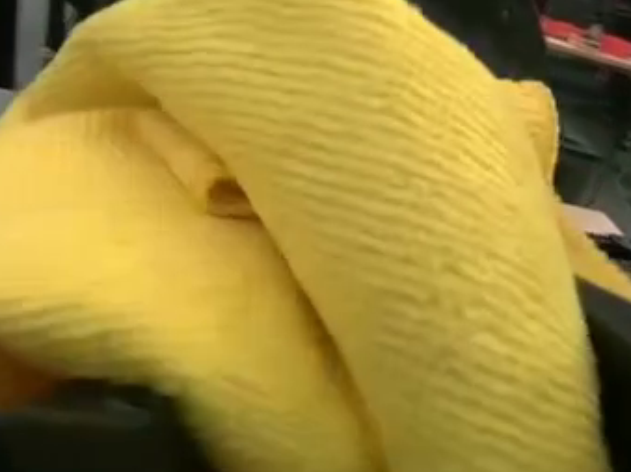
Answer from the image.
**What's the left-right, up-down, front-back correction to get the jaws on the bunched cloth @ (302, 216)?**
left: 2 centimeters / up: 3 centimeters / back: 3 centimeters

